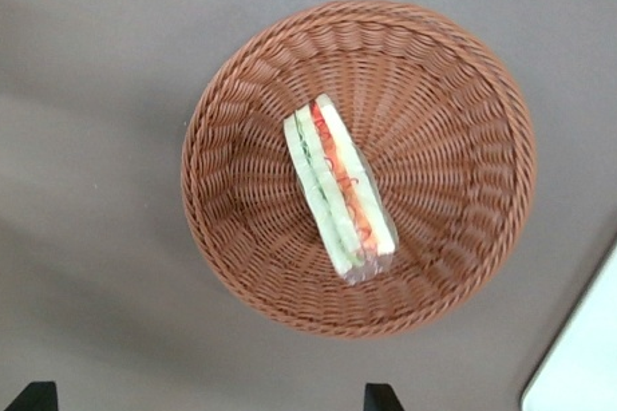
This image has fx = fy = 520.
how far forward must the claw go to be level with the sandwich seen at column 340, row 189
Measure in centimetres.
About 24.6 centimetres, forward only.

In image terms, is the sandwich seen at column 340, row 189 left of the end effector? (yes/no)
No.

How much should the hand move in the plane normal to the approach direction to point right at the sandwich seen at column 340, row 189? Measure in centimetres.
You'd move 8.0 centimetres to the right and 3.9 centimetres up.

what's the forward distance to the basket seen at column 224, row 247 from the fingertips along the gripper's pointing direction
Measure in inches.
About 12.6 inches along the axis.

